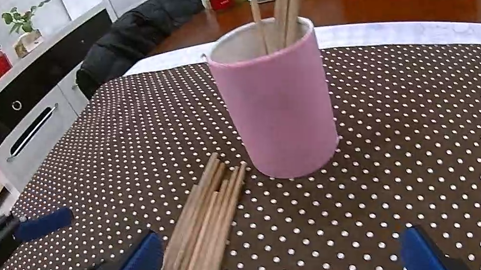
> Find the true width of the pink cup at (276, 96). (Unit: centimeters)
About 7.4 centimeters.
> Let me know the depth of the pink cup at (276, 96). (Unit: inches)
About 7.7 inches.
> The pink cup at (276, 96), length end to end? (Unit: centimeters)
About 12.6 centimeters.
